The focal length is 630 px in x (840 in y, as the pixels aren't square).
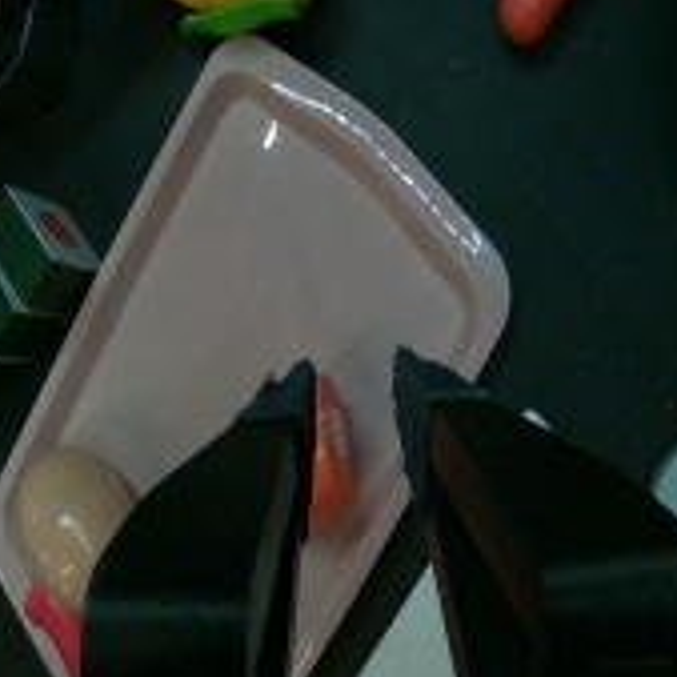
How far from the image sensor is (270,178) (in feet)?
0.90

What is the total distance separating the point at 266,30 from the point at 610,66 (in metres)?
0.14

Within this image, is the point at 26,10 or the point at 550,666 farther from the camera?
the point at 26,10

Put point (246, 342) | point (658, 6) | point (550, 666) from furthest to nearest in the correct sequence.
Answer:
point (246, 342) > point (658, 6) > point (550, 666)

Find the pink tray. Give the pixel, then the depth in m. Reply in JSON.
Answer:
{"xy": [410, 238], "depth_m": 0.256}

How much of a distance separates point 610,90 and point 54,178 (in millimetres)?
258

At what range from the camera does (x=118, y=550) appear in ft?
0.25

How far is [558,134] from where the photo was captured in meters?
0.24

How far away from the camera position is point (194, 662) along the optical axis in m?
0.07

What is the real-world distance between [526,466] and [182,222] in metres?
0.23

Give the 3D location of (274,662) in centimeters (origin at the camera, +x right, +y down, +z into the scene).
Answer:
(-1.1, 4.1, 10.7)

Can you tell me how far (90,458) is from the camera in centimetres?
27.5

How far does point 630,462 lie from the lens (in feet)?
0.75

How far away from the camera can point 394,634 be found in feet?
0.82

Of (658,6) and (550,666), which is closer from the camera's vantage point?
(550,666)

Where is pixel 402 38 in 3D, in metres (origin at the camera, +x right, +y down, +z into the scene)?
(0.027, -0.094, 0.261)

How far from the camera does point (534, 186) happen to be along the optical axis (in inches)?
9.57

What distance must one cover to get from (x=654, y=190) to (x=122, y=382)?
233 mm
